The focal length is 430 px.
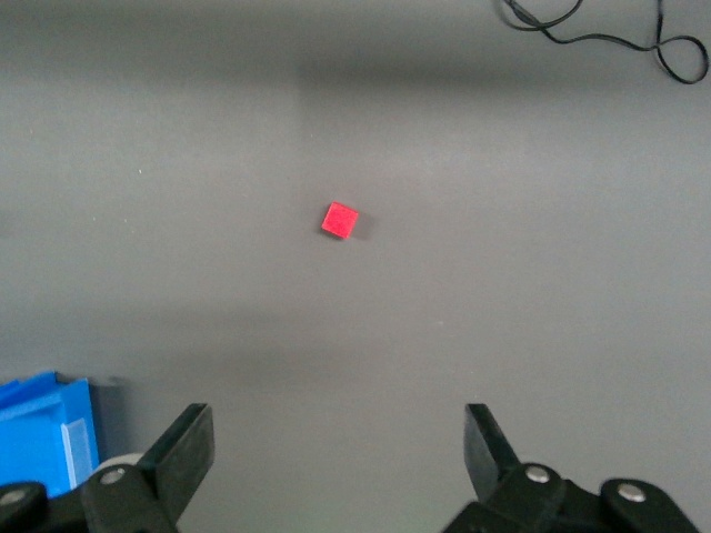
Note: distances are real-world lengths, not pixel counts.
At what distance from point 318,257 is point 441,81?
27.7 centimetres

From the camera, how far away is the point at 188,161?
56.4 cm

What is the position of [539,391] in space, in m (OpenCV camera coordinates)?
(0.262, 0.178, 0.618)

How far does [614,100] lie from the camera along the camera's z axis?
54.6 centimetres

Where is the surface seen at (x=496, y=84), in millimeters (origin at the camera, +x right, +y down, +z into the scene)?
(175, -233, 544)

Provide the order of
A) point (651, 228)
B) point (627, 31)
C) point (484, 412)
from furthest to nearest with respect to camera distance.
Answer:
point (651, 228) → point (627, 31) → point (484, 412)

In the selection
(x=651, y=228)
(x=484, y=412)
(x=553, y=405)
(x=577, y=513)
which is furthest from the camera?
(x=553, y=405)

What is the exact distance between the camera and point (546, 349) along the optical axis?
60.7 cm

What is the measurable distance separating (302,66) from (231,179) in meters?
0.17

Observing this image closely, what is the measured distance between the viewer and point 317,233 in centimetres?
58.0

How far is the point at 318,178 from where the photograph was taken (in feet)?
1.86

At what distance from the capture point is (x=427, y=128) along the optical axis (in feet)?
1.82

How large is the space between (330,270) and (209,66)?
0.30 meters

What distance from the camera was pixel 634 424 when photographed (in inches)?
24.66

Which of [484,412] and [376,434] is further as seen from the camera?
[376,434]

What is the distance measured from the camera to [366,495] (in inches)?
25.63

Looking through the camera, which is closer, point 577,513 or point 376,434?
point 577,513

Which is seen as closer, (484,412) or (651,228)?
(484,412)

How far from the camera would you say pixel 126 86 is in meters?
0.55

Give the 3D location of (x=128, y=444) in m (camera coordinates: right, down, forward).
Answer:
(-0.345, 0.265, 0.638)

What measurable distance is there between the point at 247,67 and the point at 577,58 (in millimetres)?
418

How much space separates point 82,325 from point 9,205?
7.38 inches

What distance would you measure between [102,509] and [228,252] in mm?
512
